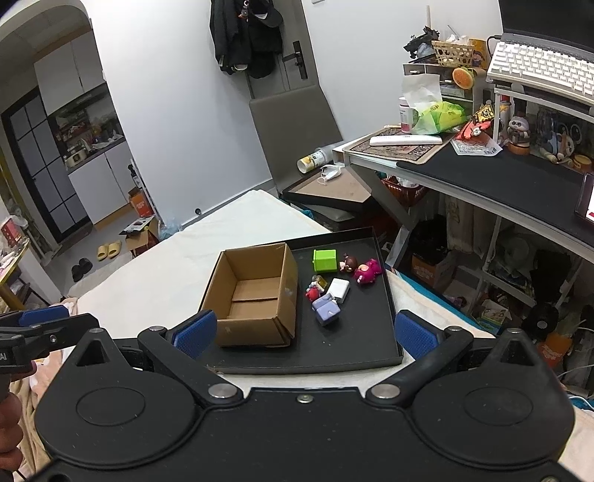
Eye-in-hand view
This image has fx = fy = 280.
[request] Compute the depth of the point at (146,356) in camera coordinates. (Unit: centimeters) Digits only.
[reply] 7.5
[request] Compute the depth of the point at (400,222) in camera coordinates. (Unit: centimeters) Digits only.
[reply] 85.5
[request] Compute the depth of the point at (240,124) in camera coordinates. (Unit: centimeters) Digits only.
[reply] 173.3
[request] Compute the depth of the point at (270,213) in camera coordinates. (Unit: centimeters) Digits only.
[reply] 86.3
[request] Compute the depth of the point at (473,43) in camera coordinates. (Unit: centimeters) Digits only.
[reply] 44.0
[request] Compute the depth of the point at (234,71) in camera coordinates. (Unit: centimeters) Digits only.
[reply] 146.2
